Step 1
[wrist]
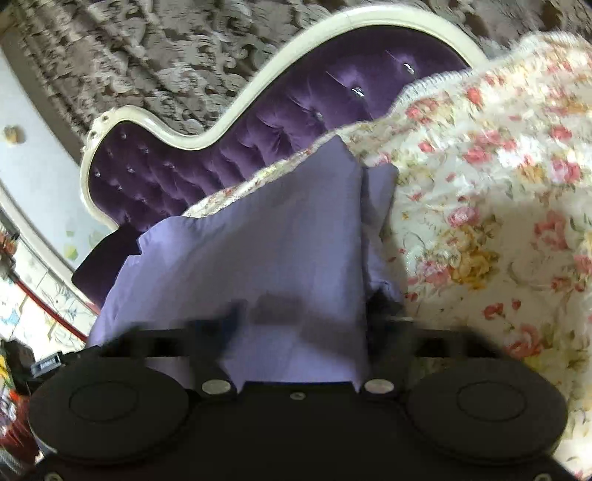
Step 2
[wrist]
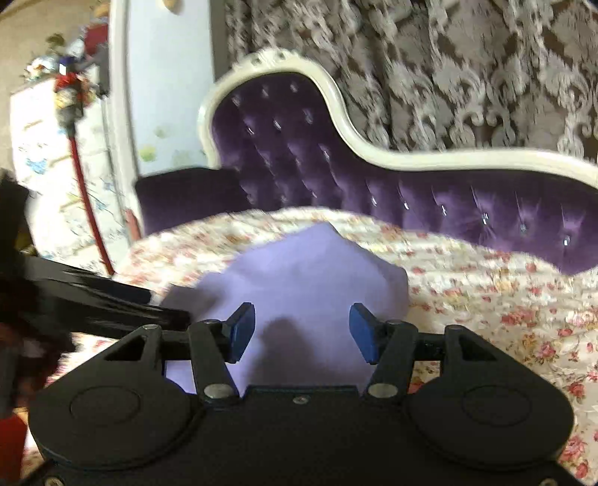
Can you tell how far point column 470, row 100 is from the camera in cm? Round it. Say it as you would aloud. Forty-one centimetres.
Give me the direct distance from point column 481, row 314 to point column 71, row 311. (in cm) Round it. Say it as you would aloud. Thirty-seven centimetres.
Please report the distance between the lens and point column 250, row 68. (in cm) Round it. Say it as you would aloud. Seventy-seven centimetres.
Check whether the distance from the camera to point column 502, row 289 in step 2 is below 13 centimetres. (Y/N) N.
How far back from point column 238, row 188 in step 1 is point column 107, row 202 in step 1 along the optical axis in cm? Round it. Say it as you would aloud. Twenty-four centimetres.
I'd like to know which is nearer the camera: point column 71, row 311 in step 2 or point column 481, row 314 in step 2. Point column 71, row 311 in step 2.
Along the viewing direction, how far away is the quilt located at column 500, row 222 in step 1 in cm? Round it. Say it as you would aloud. Thirteen centimetres.
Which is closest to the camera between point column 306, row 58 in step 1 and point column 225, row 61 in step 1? Point column 306, row 58 in step 1.
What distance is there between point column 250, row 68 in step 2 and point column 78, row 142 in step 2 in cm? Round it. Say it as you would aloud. Eighty-three centimetres.
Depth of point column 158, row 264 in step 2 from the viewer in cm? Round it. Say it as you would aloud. Forty-six centimetres.
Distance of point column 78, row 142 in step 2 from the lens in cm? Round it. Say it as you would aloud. Eighty-seven centimetres.
